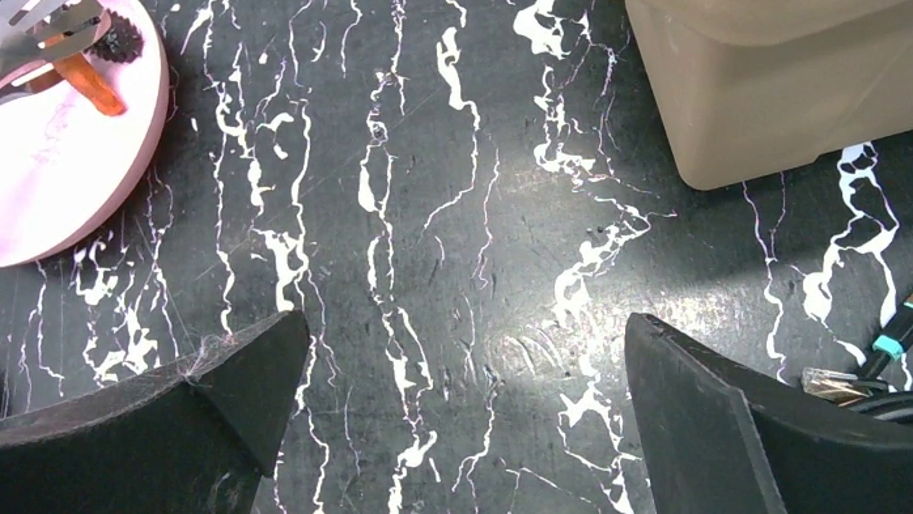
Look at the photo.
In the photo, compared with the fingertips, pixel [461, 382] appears lower.
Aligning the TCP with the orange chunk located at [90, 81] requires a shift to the left.
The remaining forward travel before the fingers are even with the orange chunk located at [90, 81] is 22.4 centimeters.
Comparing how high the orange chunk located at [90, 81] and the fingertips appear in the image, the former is higher.
